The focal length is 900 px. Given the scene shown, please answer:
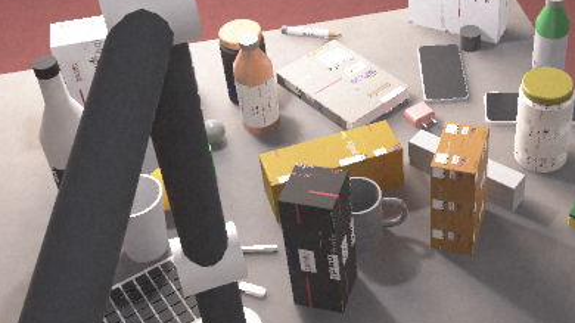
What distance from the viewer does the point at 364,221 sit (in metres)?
1.242

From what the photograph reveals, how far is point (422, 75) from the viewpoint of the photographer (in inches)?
60.85

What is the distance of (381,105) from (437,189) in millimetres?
322

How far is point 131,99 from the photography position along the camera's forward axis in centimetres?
71.0

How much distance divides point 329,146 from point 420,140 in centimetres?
14.4

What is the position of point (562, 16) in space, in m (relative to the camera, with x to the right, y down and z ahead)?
(0.449, -0.237, 1.421)

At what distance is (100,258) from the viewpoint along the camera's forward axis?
64.7cm

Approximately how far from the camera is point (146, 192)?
4.299ft

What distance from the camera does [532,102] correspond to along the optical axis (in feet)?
4.174

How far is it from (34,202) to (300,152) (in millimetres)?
414

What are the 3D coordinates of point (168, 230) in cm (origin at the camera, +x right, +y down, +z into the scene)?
(-17.0, 10.0, 135.8)

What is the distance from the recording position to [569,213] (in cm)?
125.6

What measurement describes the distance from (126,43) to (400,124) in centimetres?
80.1

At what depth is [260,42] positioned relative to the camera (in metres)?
1.474
